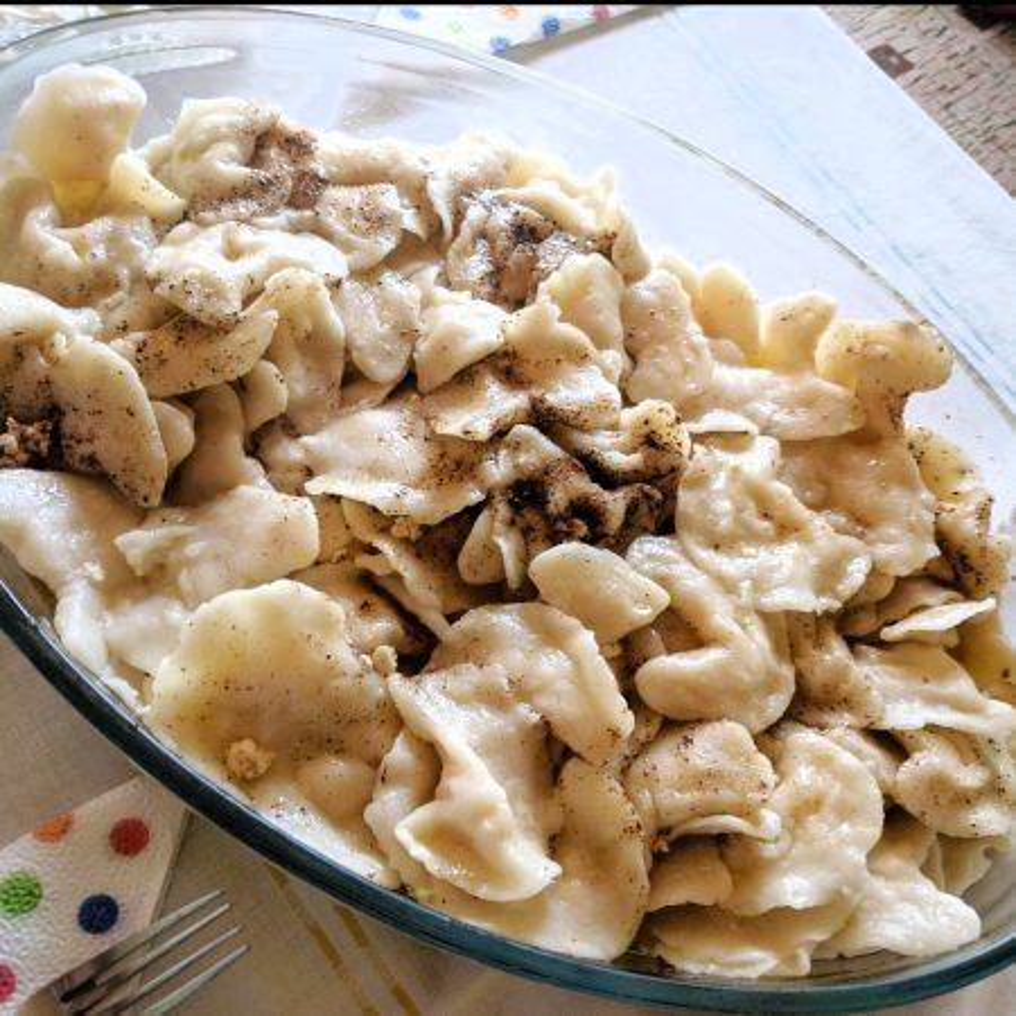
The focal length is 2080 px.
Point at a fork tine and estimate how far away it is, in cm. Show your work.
Position in the image: (138, 944)
Endpoints: (62, 999), (220, 890)
Size in pixels = √((220 - 62)² + (999 - 890)²) = 192 px
True size ≈ 4.9 cm
Depth = focal length · true size / size in pixels = 2080 · 4.9 / 192 = 53.1 cm
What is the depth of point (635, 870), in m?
0.53
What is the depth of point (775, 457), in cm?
61.6
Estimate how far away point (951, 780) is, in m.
0.56
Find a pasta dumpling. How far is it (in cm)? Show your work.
Position in the image: (77, 123)
Endpoints: (28, 156), (134, 82)
Size in pixels = √((134 - 28)² + (156 - 82)²) = 129 px
True size ≈ 3.8 cm
Depth = focal length · true size / size in pixels = 2080 · 3.8 / 129 = 61.3 cm
